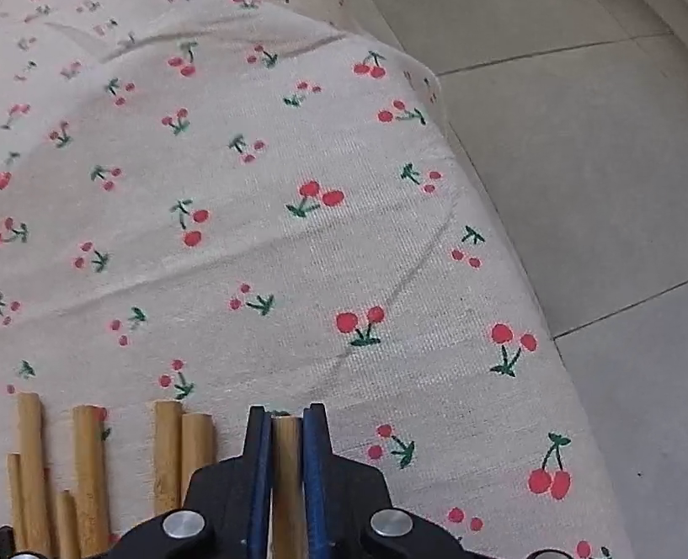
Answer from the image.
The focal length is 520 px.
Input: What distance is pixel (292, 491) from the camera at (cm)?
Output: approx. 12.2cm
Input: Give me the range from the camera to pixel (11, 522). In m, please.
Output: approx. 0.127m
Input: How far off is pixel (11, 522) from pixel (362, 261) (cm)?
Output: approx. 14.0cm
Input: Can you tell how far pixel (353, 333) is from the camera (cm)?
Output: approx. 14.3cm
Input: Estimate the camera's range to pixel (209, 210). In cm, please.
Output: approx. 16.4cm
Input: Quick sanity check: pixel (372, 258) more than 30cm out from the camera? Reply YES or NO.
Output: NO
